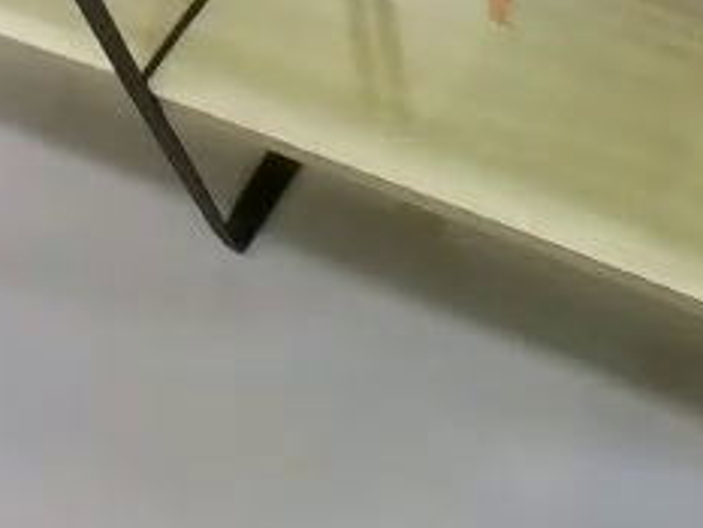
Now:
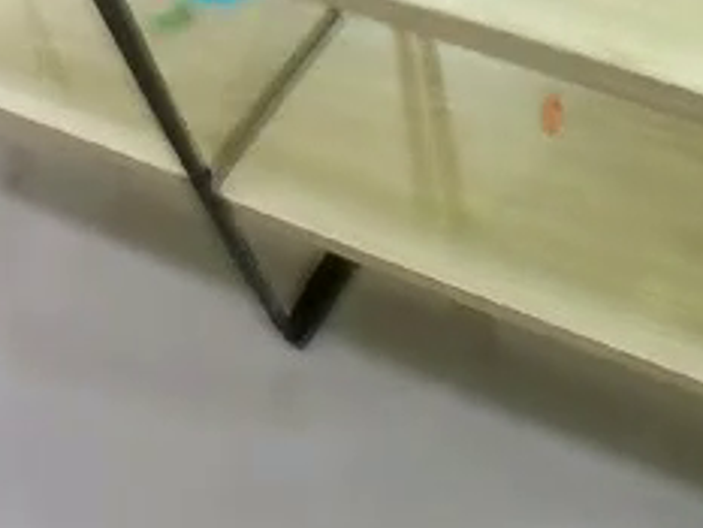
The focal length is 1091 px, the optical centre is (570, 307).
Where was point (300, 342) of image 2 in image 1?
[240, 246]
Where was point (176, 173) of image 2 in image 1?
[112, 73]
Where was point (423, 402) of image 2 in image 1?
[371, 308]
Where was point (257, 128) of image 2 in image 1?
[196, 23]
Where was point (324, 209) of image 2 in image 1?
[265, 107]
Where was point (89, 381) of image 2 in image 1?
[28, 293]
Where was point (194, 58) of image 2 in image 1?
out of view
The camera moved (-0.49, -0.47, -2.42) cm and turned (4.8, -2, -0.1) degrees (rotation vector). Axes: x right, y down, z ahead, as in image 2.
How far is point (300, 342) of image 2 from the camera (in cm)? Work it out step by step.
Match in image 1: (240, 246)
Lens distortion: too large to triangulate
Estimated depth ≈ 66.4 cm
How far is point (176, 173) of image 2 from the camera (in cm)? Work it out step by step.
Match in image 1: (112, 73)
Lens distortion: too large to triangulate
Estimated depth ≈ 53.4 cm
